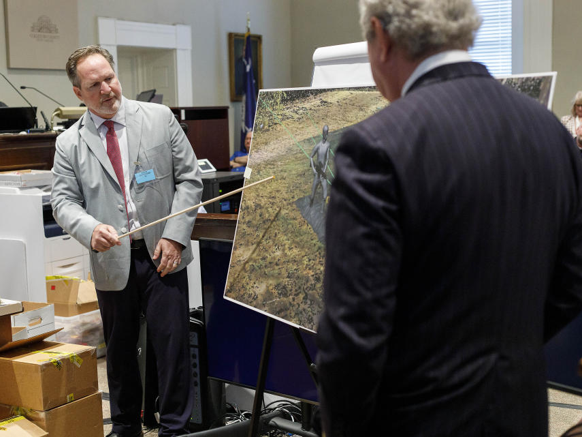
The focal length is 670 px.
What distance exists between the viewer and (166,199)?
2.49 m

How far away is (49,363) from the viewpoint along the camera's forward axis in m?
2.30

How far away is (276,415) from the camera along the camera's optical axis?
107 inches

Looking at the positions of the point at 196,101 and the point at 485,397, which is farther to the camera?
the point at 196,101

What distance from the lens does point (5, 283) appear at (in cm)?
394

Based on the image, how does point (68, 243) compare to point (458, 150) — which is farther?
point (68, 243)

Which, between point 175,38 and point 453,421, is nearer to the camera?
point 453,421

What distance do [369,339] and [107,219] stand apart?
169cm

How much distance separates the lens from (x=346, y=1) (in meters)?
9.85

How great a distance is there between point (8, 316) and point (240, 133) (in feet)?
23.7

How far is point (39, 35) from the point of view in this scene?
700 cm

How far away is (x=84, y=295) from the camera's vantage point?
3.83 meters

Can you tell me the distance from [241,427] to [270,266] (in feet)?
3.18

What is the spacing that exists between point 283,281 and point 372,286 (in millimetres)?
917

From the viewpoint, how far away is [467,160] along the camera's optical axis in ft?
3.04

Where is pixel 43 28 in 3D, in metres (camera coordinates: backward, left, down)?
(-7.01, 2.63, -2.01)

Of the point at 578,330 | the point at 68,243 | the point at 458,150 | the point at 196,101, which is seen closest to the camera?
the point at 458,150

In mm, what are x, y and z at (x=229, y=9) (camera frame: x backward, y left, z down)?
(-9235, 851, -2893)

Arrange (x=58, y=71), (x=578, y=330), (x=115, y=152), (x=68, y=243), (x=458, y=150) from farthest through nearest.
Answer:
(x=58, y=71) → (x=68, y=243) → (x=115, y=152) → (x=578, y=330) → (x=458, y=150)

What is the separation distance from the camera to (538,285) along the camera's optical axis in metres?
1.03

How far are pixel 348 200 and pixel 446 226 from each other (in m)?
0.14

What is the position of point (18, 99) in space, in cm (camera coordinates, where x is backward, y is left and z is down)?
(-683, 281, -123)

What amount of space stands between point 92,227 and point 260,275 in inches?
29.7
